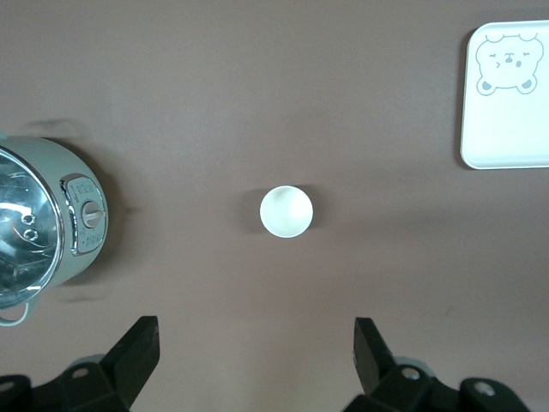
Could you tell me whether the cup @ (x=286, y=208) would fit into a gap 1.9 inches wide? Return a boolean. false
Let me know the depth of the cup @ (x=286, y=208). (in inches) The depth is 21.0 inches.
